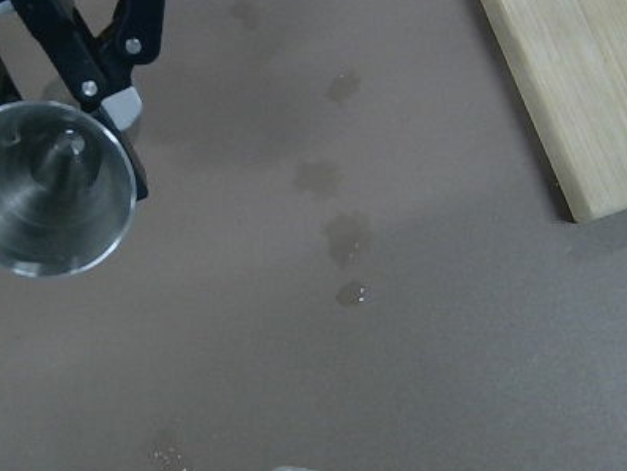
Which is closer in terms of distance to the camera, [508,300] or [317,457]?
[317,457]

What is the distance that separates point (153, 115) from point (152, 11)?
17.0 centimetres

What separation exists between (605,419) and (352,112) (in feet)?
0.65

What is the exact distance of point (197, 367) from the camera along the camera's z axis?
0.35 m

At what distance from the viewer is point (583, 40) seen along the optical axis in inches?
15.19

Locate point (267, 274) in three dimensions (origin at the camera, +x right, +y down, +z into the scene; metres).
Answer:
(-0.023, 0.020, 0.365)

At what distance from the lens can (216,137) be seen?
376mm

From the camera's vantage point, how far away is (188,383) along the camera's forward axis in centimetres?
35.2

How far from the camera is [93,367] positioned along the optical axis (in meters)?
0.35

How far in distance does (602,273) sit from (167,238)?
22.1cm

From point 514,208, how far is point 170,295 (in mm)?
181

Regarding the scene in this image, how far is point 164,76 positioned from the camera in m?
0.38

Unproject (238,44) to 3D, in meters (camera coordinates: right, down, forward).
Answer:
(-0.040, -0.103, 0.387)

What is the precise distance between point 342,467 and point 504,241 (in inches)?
5.45

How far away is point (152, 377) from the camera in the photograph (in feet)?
1.15

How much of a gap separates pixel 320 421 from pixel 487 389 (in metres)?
0.08

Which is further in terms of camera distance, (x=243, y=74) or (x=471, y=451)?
(x=243, y=74)

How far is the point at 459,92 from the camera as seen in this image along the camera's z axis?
1.288 feet

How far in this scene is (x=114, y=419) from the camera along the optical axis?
1.134 feet

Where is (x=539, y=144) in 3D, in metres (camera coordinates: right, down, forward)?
(0.118, -0.048, 0.391)
